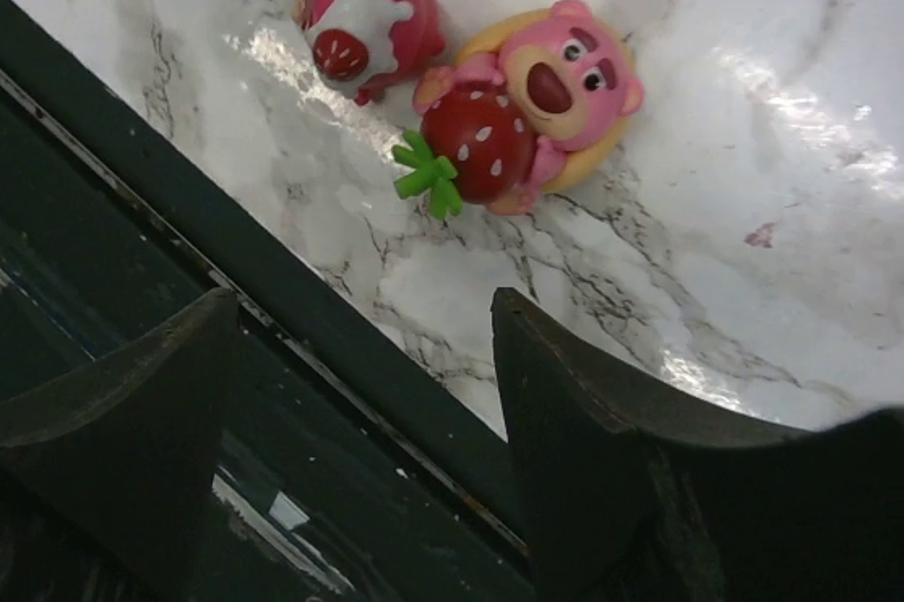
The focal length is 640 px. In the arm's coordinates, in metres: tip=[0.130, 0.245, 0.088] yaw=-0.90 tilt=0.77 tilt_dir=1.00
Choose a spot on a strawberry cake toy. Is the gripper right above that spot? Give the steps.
Strawberry cake toy: pixel (364, 13)
Where the gripper would land: (435, 243)
Offset right in the picture ~ -0.004 m
Offset up in the picture ~ 0.068 m
Picture right, in the arm's axes = (cos(yaw), sin(yaw)) = (cos(-0.90), sin(-0.90)) = (0.622, -0.783)
Picture up, in the arm's axes = (-sin(yaw), cos(yaw)) = (0.783, 0.622)
Move = offset right * picture right + offset up * picture up = -0.004 * (0.622, -0.783) + 0.068 * (0.783, 0.622) = (0.051, 0.045) m
Target = tip + move = (0.130, 0.245) + (0.051, 0.045) = (0.181, 0.290) m
Length of the move = sqrt(0.051**2 + 0.045**2) = 0.068 m
Lined up (within 0.02 m)? 0.068 >= 0.02, so no
